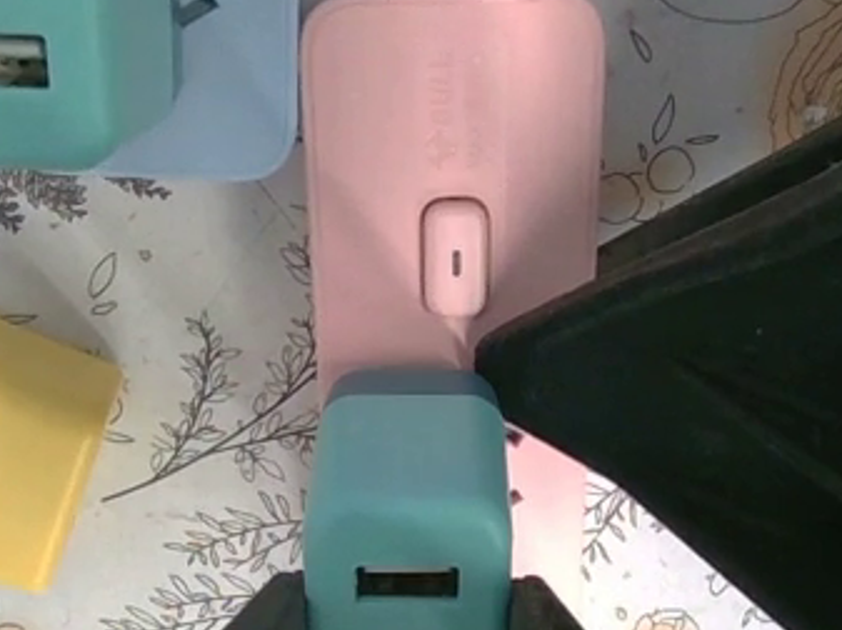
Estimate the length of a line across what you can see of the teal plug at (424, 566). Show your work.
Physical size ≈ 2.5 cm
Endpoints: (306, 566), (510, 566)
Size in pixels = 510 − 306 = 204 px
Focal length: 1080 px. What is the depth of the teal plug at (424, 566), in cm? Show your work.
Depth = focal length × physical size / size in pixels = 1080 × 2.5 / 204 = 13.2 cm
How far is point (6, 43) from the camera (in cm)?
10.6
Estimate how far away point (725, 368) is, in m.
0.136
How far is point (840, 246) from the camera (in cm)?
11.6
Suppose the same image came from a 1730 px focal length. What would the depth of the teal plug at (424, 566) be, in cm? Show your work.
Depth = focal length × physical size / size in pixels = 1730 × 2.5 / 204 = 21.2 cm
